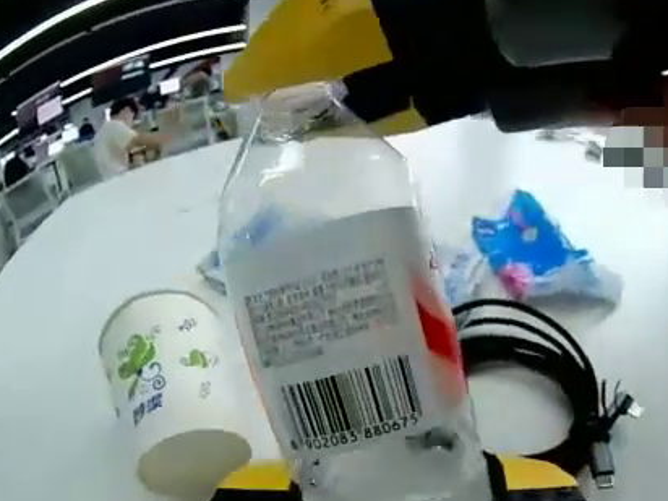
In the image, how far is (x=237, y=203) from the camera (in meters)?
0.086

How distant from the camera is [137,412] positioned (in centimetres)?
10.5

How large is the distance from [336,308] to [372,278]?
10 mm

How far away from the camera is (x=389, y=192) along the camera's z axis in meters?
0.080

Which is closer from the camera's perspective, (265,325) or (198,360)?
(265,325)

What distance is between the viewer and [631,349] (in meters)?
0.165

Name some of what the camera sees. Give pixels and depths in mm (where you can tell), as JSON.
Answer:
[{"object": "white paper cup", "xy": [167, 385], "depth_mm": 117}, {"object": "white table", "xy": [62, 286]}, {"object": "clear plastic water bottle", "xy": [354, 352]}, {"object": "coiled black cable", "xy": [535, 368]}, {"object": "blue packet", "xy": [532, 247], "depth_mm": 261}]

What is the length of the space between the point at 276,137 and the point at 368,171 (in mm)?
27

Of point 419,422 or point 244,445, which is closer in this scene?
point 419,422

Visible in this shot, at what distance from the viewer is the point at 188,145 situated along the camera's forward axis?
9.368ft

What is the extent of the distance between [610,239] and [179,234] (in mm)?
515

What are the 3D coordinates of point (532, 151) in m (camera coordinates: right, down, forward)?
(0.455, -0.257, 0.700)

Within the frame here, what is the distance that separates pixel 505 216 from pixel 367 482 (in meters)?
0.318

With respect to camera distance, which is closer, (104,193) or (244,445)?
(244,445)

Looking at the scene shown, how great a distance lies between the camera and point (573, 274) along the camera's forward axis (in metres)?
0.207

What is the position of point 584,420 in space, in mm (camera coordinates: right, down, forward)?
(120, 79, 118)

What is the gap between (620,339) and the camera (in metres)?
0.174

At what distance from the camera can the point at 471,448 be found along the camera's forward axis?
0.237ft
